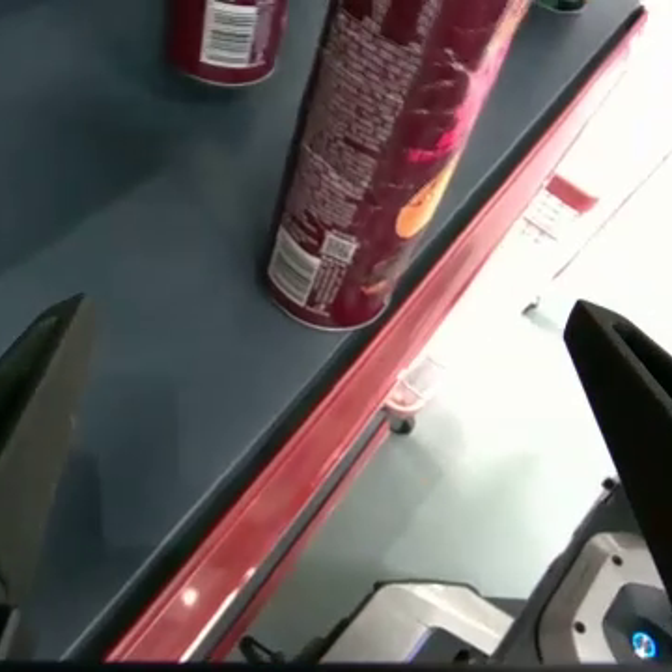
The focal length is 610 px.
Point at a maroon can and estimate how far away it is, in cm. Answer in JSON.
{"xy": [411, 55], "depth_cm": 17.6}
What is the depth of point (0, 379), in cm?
9.6
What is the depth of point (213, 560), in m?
0.23
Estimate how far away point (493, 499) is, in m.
1.29
